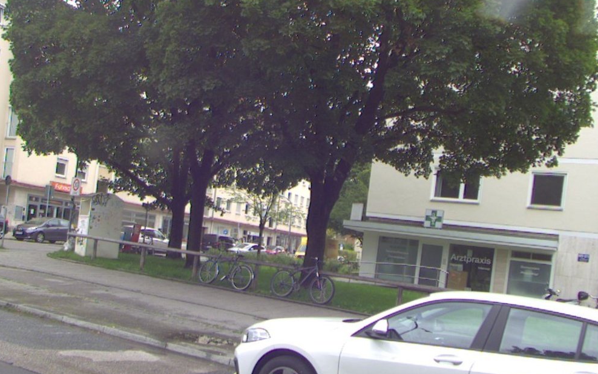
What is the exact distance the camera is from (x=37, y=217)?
130ft

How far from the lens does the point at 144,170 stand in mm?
29452

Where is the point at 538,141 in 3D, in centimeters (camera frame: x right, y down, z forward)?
(617, -107, 1623)

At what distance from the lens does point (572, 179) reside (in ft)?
86.1

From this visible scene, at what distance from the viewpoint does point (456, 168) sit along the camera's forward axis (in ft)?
61.5

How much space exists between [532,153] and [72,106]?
40.1ft

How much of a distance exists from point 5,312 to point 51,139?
43.2 ft

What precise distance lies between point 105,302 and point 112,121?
9.62 m

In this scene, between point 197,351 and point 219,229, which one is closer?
point 197,351

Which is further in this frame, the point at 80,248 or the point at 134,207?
the point at 134,207

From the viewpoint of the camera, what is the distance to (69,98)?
16465mm

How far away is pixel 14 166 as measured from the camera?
38344 millimetres

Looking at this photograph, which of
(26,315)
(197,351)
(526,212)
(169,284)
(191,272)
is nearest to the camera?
(26,315)

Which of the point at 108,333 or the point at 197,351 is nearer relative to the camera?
the point at 108,333

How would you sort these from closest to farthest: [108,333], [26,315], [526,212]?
[108,333] < [26,315] < [526,212]

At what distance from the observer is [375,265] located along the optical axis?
29.1 metres

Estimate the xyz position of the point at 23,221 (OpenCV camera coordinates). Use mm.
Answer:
(-18436, 2205, 38631)

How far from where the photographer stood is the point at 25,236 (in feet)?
105

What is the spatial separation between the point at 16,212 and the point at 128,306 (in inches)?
1222

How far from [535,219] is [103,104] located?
18.4 m

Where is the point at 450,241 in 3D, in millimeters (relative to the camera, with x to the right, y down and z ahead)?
(6858, 2436, 27878)

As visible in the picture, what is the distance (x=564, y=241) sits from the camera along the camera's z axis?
25996 mm

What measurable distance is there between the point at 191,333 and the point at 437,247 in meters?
20.6
